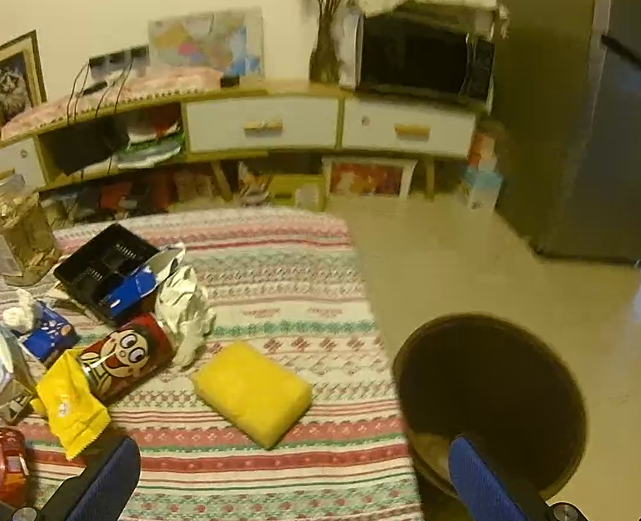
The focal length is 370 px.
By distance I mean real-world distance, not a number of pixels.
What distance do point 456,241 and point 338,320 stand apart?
2.856ft

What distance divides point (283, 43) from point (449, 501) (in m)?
1.373

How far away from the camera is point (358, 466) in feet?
0.850

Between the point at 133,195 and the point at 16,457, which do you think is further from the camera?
the point at 133,195

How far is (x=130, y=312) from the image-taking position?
338mm

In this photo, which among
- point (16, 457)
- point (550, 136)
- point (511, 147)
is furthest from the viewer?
point (511, 147)

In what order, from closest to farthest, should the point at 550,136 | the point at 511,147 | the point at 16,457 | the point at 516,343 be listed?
the point at 16,457, the point at 516,343, the point at 550,136, the point at 511,147

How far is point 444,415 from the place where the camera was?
1.774ft

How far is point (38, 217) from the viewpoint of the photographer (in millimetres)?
406

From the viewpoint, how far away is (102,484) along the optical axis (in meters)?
0.067

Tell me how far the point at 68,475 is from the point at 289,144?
107.1cm

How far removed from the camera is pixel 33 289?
39.9 centimetres

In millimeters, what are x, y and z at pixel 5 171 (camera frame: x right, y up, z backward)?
(-1084, 385, -930)

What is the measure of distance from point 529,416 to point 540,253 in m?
0.873

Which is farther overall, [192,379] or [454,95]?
[454,95]

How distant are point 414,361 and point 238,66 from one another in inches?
47.29

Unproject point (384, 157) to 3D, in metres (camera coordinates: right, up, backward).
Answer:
(0.220, 0.362, -1.236)

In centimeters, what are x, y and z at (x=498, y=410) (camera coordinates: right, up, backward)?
(27.6, -21.5, -48.0)

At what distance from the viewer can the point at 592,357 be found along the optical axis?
769 mm

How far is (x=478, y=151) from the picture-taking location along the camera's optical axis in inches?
49.82

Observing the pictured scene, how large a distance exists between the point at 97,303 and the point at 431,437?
1.800 feet

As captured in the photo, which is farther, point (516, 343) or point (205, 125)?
point (205, 125)

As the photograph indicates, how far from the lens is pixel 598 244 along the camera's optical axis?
110.0 cm
